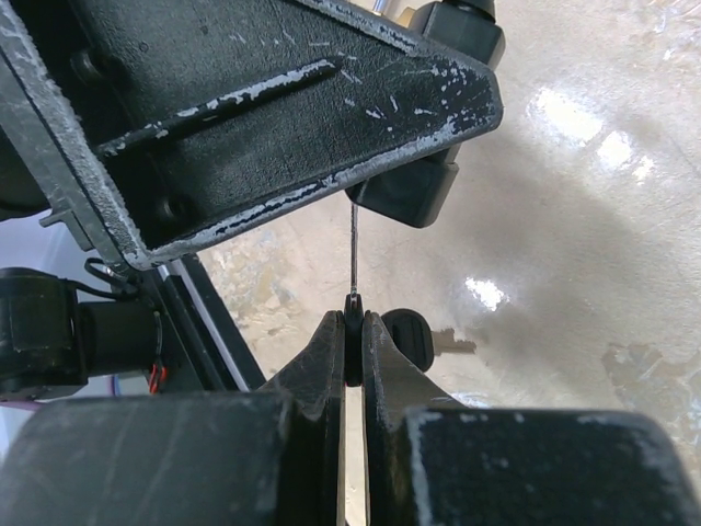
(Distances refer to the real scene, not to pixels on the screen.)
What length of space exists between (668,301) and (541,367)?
0.058m

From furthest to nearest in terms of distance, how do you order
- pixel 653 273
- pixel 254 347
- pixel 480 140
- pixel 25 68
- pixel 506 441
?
pixel 254 347
pixel 480 140
pixel 653 273
pixel 25 68
pixel 506 441

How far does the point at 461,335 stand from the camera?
221mm

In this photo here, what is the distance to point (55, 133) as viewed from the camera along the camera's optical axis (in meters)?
0.076

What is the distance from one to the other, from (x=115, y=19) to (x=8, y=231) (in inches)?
24.52

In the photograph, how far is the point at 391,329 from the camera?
0.173m

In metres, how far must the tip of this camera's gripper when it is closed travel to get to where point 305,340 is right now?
0.148

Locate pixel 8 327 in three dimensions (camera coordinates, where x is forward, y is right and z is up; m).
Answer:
(0.277, -0.228, -0.037)

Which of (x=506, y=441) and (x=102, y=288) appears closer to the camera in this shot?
(x=506, y=441)

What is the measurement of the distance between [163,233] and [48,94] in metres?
0.030

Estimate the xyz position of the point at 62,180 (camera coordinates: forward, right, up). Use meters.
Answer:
(0.079, -0.055, 0.017)

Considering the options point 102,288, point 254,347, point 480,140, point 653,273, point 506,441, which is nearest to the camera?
point 506,441

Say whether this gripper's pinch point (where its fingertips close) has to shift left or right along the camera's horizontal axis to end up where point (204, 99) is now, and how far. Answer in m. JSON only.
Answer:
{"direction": "left", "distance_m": 0.030}

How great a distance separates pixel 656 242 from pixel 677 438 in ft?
0.251

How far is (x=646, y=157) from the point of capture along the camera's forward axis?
174 millimetres

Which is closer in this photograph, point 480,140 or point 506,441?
point 506,441

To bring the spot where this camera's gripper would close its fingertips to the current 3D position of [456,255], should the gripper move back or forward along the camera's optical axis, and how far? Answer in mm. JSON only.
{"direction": "forward", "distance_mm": 75}

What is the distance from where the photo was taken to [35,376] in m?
0.283

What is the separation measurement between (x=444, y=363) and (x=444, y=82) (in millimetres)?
167

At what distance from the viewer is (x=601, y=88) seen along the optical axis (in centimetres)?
18.5

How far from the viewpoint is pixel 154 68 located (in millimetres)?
86

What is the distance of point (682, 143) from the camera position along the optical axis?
167mm

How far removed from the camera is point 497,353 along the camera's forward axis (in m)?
0.209

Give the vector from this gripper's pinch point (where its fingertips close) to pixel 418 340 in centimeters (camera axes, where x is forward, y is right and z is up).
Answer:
(2.4, 2.5, -1.0)

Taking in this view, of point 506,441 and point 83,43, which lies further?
point 83,43

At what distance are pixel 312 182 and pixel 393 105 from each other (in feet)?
0.075

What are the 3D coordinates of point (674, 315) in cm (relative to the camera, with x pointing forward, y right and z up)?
(16.6, 12.3, -1.8)
